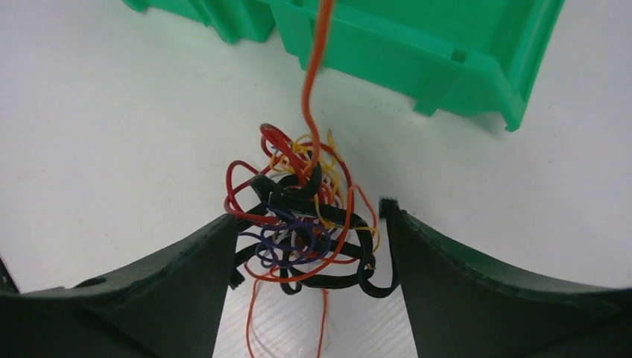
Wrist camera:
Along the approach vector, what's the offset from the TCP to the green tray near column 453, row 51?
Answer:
Around 71 millimetres.
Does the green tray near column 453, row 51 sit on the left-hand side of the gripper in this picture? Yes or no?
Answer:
No.
